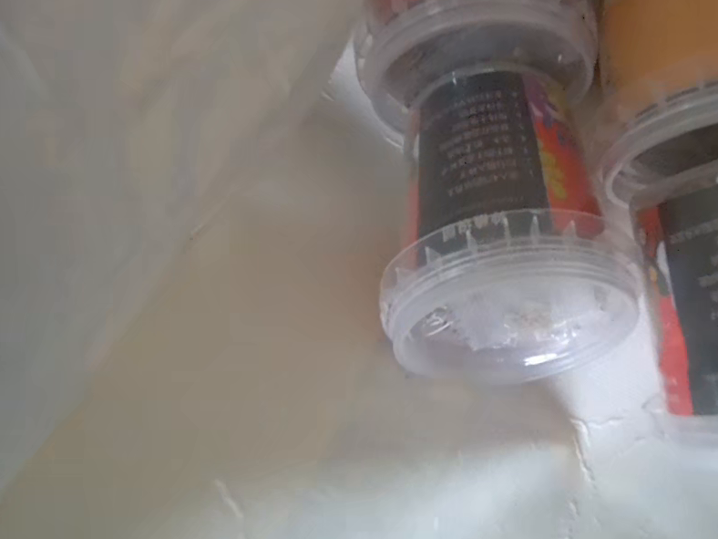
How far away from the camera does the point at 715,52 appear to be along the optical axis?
0.125 meters

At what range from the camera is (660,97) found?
13.2 centimetres

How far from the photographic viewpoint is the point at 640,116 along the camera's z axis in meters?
0.136

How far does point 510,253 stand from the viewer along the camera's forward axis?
0.458 feet

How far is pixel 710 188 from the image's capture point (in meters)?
0.125

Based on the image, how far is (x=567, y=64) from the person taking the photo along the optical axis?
0.160m

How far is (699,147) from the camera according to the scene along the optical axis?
13.2 centimetres

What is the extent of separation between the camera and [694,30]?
12.9cm
